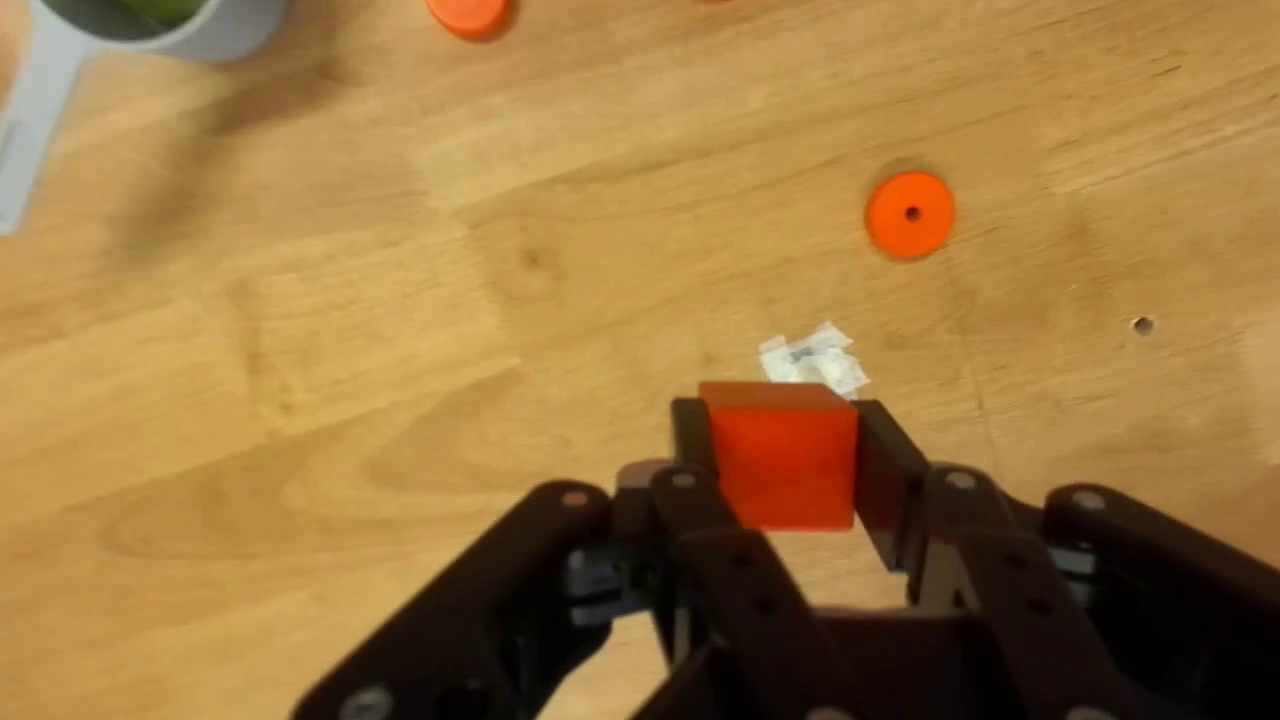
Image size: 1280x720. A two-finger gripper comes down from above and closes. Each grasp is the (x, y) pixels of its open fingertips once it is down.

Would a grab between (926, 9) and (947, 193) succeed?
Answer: No

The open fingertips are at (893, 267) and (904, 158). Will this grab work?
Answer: Yes

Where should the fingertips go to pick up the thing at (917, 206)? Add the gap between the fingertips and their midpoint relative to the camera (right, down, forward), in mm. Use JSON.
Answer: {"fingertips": [[898, 276], [911, 148]], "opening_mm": 57, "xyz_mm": [117, -67, 329]}

